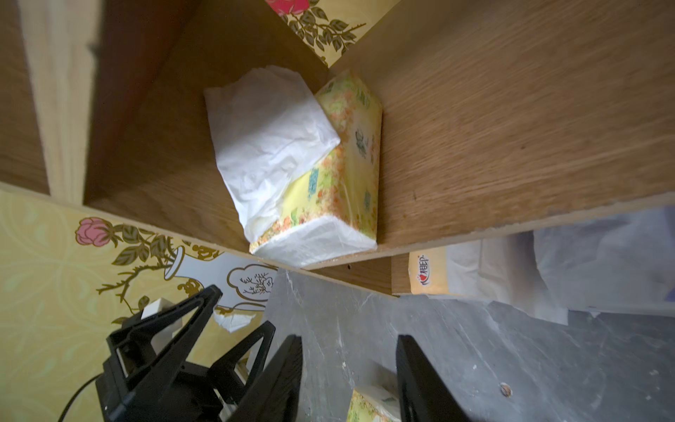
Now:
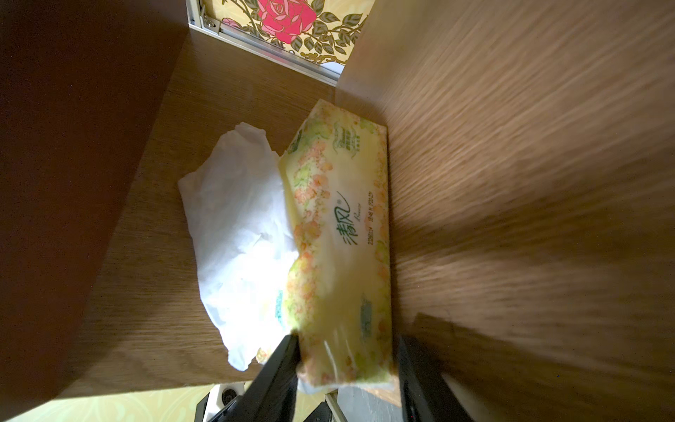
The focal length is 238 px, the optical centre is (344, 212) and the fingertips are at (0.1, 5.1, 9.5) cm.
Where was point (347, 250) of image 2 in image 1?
[361, 158]
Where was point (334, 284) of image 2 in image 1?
[353, 172]
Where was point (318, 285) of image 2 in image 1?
[346, 167]
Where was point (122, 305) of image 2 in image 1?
[149, 155]
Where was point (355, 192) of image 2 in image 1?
[366, 129]
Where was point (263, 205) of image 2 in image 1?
[298, 120]
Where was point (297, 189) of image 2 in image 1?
[332, 112]
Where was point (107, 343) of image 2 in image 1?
[133, 180]
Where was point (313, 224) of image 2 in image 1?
[344, 134]
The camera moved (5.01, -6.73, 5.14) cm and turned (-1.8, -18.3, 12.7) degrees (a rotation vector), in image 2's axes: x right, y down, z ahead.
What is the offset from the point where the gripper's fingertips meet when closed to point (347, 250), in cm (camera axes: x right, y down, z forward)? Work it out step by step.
Match in image 1: (361, 158)
Lens distortion: small
Without the rotation = (361, 158) rotated by (1.8, 18.3, -12.7) degrees = (427, 135)
Shift in y = 135 - 250 = -115 px
Pixels from centre = 135 - 212 = -77 px
Depth = (focal length · move down - pixels from centre · move ahead) / shift = (238 · (-6.73) - (-77) · 5.14) / (-115) = (-1601.74 - (-395.78)) / (-115) = -1205.96 / (-115) = 10.5 cm
Right of the camera = (x - centre x) · depth / focal length = (347 - 344) · 10.5 / 238 = 0.1 cm
Down from the camera = (y - centre y) · depth / focal length = (250 - 212) · 10.5 / 238 = 1.7 cm
Offset = (right, down, depth) - fingertips = (0.1, 1.7, 10.5) - (0.1, 5.1, 9.5) = (0.0, -3.4, 1.0) cm
Would closing now pinch that exact spot? no
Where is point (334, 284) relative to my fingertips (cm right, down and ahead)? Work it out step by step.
Match in image 1: (353, 172)
Lens distortion: small
Without the rotation = (353, 172) rotated by (1.8, 18.3, -12.7) degrees = (422, 152)
Shift in y = 152 - 284 = -132 px
Pixels from centre = 152 - 212 = -60 px
Depth = (focal length · move down - pixels from centre · move ahead) / shift = (238 · (-6.73) - (-60) · 5.14) / (-132) = (-1601.74 - (-308.4)) / (-132) = -1293.34 / (-132) = 9.8 cm
Right of the camera ≈ -0.4 cm
Down from the camera ≈ 2.8 cm
Offset = (right, down, depth) - fingertips = (-0.4, 2.8, 9.8) - (0.1, 5.1, 9.5) = (-0.5, -2.3, 0.3) cm
Would closing now pinch that exact spot? no
